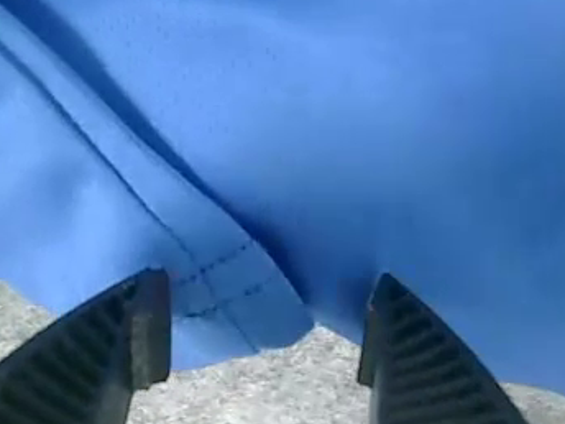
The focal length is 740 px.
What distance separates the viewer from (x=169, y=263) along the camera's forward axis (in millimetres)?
147

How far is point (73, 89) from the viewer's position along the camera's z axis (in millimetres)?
134

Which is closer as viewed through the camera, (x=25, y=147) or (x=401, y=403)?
(x=401, y=403)

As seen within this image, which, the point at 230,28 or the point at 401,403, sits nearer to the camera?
the point at 401,403

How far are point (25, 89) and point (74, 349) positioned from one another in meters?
0.052

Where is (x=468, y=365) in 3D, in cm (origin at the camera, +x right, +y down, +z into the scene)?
(2.6, 2.1, 10.7)

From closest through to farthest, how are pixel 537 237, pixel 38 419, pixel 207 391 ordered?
pixel 38 419 → pixel 537 237 → pixel 207 391

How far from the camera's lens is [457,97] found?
139mm

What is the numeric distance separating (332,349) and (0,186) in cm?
8.6

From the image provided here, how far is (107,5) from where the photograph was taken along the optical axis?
13.0cm

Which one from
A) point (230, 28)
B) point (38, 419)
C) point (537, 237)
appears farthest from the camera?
point (537, 237)

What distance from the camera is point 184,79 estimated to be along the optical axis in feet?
0.448

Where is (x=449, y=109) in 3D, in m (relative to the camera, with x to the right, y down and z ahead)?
(0.031, -0.019, 0.140)

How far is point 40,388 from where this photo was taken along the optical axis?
98 mm

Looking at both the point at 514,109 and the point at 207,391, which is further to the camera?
the point at 207,391

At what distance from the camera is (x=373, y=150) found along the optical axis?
5.66 inches

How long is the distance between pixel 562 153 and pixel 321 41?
0.166ft

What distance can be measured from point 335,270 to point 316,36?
5.0cm

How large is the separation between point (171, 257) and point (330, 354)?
5.4 cm

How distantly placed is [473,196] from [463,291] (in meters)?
0.022

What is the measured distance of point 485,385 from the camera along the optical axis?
103 millimetres

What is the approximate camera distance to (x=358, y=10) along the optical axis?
0.131 metres

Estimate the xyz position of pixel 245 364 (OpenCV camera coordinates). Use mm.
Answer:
(-9, 37, 183)
